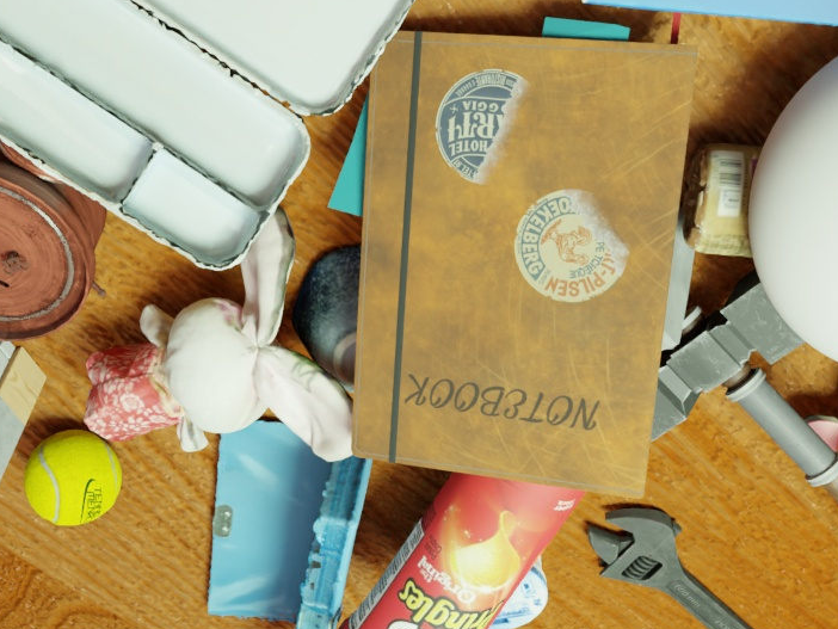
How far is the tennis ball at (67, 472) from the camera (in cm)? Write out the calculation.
Opposite edges: (24, 477), (122, 477)
True size ≈ 6.8 cm
Apparent size = 122 - 24 = 98 px
Focal length ≈ 1100 px
Depth = focal length * true size / apparent size = 1100 * 6.8 / 98 = 76.3 cm
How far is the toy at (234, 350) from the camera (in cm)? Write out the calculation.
Opposite edges: (86, 404), (351, 404)
True size ≈ 16.2 cm
Apparent size = 351 - 86 = 265 px
Depth = focal length * true size / apparent size = 1100 * 16.2 / 265 = 67.2 cm
